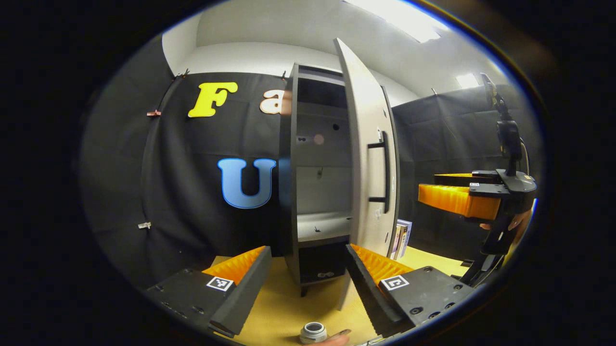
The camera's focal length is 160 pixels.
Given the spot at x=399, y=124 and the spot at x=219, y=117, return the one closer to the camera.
The spot at x=219, y=117

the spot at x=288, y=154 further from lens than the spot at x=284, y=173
No

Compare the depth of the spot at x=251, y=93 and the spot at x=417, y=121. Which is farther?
The spot at x=417, y=121

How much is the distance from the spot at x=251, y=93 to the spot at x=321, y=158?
Approximately 25.7 in

